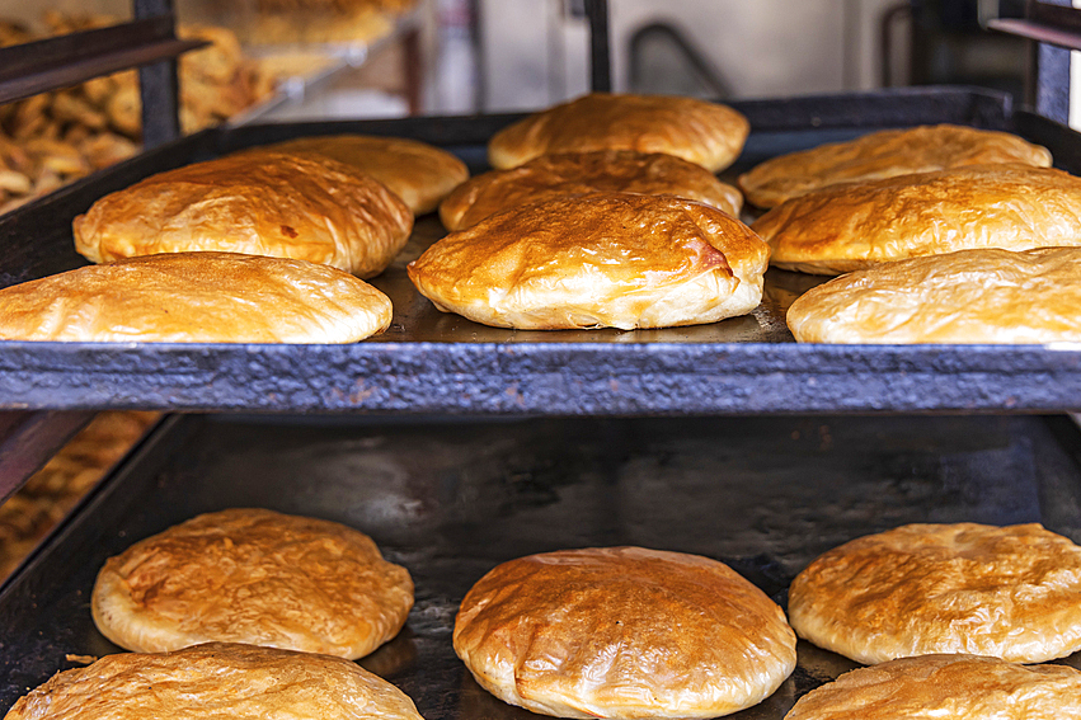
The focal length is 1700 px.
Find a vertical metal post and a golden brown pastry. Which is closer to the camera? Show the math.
Vertical metal post: pixel (155, 5), depth ≈ 106.1 cm
Golden brown pastry: pixel (597, 264), depth ≈ 72.8 cm
Compare the depths: 72.8 < 106.1
Closer: golden brown pastry
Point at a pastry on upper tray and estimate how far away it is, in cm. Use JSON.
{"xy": [183, 302], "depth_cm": 69.2}
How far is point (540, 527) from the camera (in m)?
0.933
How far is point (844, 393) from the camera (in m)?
0.636
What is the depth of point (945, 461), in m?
1.004
